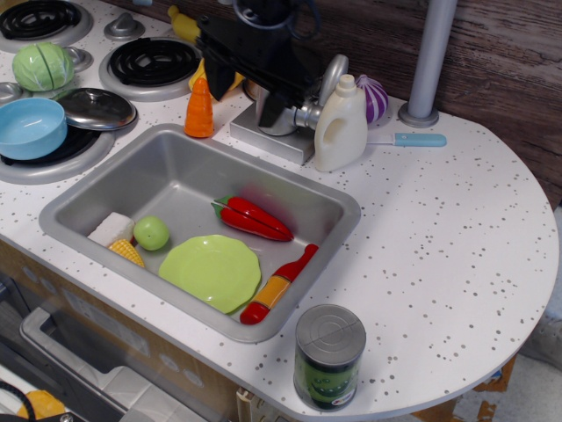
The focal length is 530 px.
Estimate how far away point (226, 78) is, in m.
0.457
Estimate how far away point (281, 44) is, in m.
0.406
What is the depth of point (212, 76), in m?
0.434
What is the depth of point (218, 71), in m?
0.430
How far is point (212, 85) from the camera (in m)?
0.446
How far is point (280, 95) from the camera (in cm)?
41.1
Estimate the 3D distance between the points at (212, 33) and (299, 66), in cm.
7.1
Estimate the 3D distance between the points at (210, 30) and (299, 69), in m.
0.074
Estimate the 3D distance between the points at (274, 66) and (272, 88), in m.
0.019
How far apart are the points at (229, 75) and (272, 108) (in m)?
0.063
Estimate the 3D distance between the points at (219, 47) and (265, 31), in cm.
6.8
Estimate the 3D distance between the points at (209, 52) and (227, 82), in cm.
5.2
